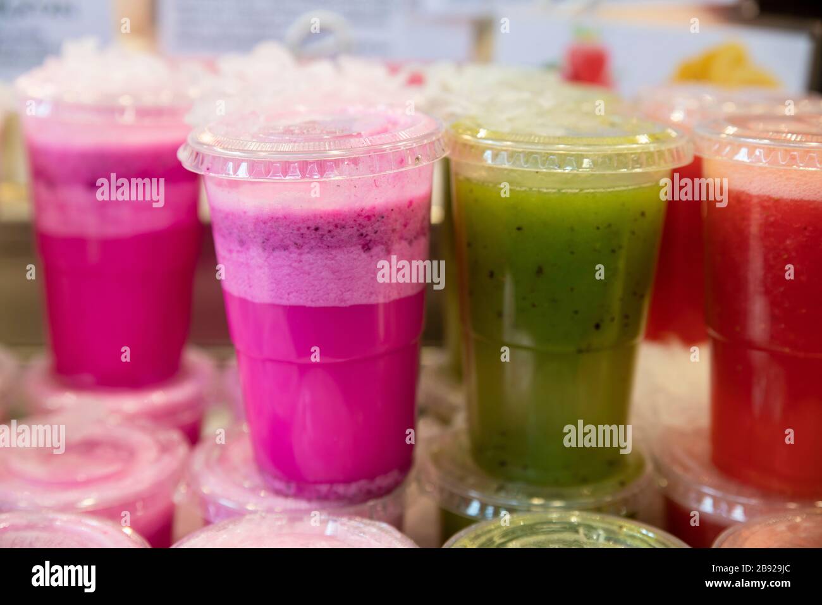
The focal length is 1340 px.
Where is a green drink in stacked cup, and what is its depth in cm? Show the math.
Position in the image: (556, 279)
Opposite edges: (542, 482), (569, 98)
Size in the image = √((569 − 542)² + (482 − 98)²) = 385 px
Real size ≈ 15.0 cm
Distance from the camera = focal length × real size ÷ size in the image = 1340 × 15.0 ÷ 385 = 52.2 cm
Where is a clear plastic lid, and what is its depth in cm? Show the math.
Position in the image: (313, 142)
Opposite edges: (180, 150), (441, 137)
Size in the image = √((441 − 180)² + (150 − 137)²) = 261 px
Real size ≈ 9.5 cm
Distance from the camera = focal length × real size ÷ size in the image = 1340 × 9.5 ÷ 261 = 48.8 cm
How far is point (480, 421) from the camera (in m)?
0.56
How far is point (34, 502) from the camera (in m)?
0.53
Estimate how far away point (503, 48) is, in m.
0.76
